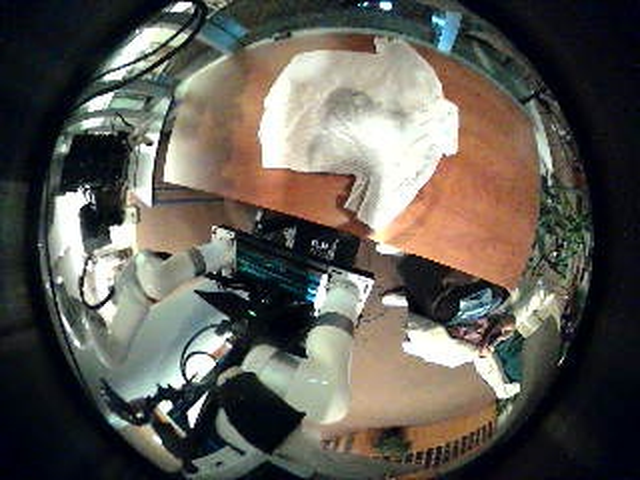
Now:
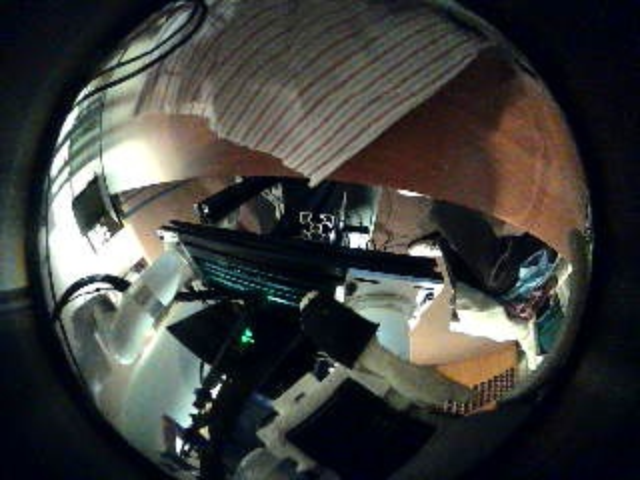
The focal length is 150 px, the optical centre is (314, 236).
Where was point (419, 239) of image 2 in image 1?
[389, 290]
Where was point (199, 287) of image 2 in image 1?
[226, 273]
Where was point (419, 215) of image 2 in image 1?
[390, 271]
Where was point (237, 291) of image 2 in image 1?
[257, 279]
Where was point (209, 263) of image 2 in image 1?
[248, 256]
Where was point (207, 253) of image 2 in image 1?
[252, 249]
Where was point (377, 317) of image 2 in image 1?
[338, 290]
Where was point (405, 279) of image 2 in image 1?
[352, 274]
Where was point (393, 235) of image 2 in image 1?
hidden
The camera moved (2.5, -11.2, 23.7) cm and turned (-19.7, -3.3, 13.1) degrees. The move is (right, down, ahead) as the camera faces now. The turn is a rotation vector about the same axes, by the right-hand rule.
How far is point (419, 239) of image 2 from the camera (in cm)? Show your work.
Same point in image 1: (389, 290)
Lens distortion: too large to triangulate
Depth ≈ 80.9 cm
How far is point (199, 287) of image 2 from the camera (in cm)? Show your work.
Same point in image 1: (226, 273)
Lens distortion: too large to triangulate
Depth ≈ 34.3 cm
